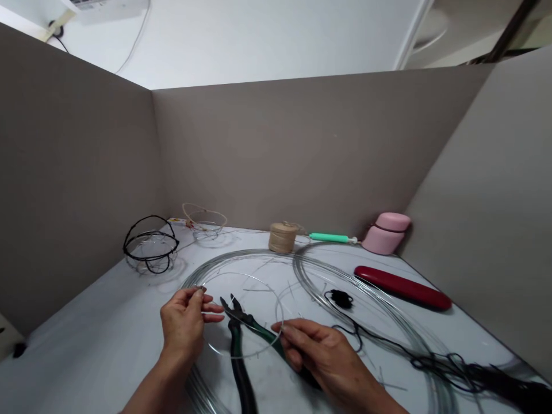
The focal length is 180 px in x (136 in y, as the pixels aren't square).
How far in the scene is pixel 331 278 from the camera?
539 mm

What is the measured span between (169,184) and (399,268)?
0.812m

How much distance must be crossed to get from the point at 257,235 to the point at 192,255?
0.878 ft

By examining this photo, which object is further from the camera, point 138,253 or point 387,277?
point 387,277

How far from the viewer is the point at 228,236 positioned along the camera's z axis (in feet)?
2.136

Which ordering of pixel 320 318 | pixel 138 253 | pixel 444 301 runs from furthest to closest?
pixel 444 301 > pixel 138 253 > pixel 320 318

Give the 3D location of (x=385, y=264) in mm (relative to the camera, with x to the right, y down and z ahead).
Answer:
(285, 214, 657)

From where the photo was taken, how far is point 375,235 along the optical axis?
71.3 centimetres

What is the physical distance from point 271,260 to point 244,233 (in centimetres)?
17.9

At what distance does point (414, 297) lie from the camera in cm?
53.2

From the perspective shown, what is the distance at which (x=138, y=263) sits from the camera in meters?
0.413

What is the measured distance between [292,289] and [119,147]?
832 mm

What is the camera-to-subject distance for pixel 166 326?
0.221m

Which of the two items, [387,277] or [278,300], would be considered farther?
[387,277]

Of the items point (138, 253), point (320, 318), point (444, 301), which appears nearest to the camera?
point (320, 318)

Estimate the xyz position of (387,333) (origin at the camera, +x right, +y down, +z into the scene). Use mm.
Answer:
(186, 307, 429)

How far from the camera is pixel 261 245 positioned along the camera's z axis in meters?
0.636

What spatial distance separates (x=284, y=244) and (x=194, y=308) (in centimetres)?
36.2

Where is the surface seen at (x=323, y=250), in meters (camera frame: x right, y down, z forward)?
(0.135, 0.185, 0.685)

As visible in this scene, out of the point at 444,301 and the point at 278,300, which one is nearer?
the point at 278,300

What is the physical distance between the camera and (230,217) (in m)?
0.910

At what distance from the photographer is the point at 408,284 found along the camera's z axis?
56.3 centimetres

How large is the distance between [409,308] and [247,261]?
13.92 inches
